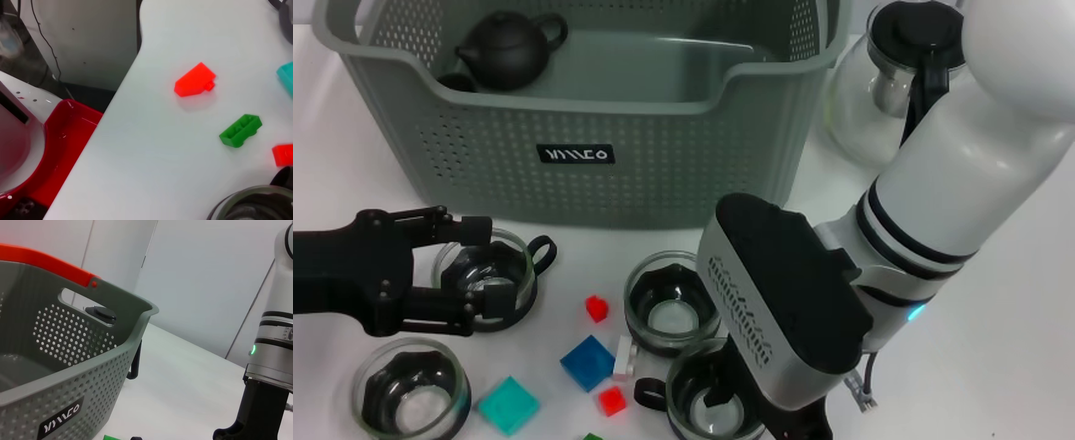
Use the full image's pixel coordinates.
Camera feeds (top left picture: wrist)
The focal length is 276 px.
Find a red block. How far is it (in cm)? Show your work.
Position in the image: (194, 80)
Edge pixels: (180, 96), (211, 71)
Size in the image = √((211 − 180)² + (96 − 71)²) = 40 px
Actual size ≈ 3.5 cm
Depth = focal length × actual size ÷ size in the image = 276 × 3.5 ÷ 40 = 24.1 cm
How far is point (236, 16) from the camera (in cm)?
28.4
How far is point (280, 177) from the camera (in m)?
0.218
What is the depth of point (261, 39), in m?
0.273
